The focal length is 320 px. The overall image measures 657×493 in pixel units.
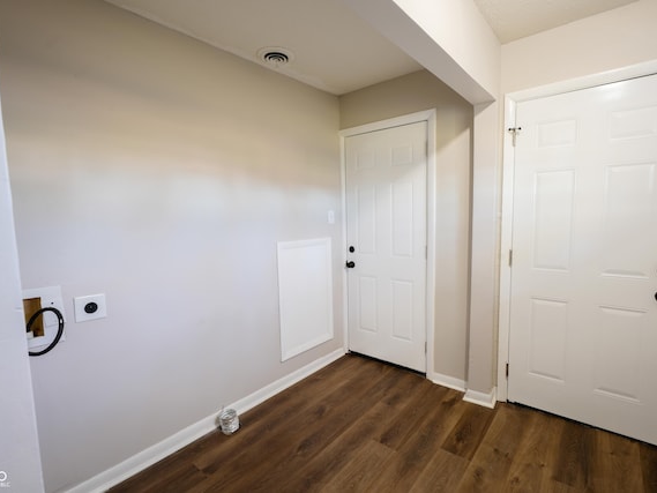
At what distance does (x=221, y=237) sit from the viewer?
210 cm

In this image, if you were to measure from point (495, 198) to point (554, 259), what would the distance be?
0.54 meters

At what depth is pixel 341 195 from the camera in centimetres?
298

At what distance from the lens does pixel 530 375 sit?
211cm

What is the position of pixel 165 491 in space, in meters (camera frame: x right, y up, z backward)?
(-0.82, -1.24, -1.65)

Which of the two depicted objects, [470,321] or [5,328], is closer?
[5,328]

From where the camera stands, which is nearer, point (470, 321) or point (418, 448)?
point (418, 448)

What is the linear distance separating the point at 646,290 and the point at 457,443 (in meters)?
1.39

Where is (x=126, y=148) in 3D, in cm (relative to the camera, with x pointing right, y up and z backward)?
(-104, 51, -169)

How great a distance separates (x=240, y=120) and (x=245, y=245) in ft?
2.78

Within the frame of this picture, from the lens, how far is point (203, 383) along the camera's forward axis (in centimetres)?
205

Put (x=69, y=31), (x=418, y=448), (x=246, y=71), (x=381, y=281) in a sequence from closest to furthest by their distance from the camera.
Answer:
(x=69, y=31), (x=418, y=448), (x=246, y=71), (x=381, y=281)

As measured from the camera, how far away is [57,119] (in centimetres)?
149

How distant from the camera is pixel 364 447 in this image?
1878mm

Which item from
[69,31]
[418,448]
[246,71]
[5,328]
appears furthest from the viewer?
[246,71]

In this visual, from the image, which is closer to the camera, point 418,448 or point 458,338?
point 418,448

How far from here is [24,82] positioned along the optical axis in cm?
141

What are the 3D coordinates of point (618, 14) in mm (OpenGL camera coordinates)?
(1592, 1273, -1649)

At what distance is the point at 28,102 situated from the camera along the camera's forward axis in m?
1.43

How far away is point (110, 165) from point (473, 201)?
2.18 m

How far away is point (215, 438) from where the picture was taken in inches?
79.5

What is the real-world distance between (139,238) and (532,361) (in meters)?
2.58

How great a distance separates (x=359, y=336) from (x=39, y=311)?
230cm
